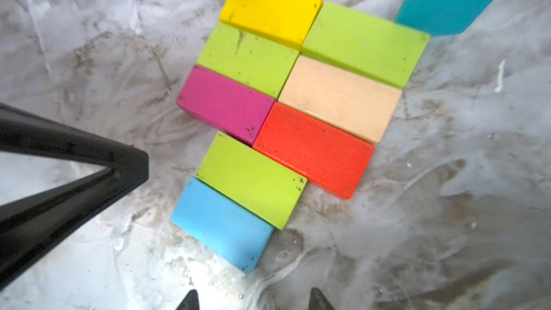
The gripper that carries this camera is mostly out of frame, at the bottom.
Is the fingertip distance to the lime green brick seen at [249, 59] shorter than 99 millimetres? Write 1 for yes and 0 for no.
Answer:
0
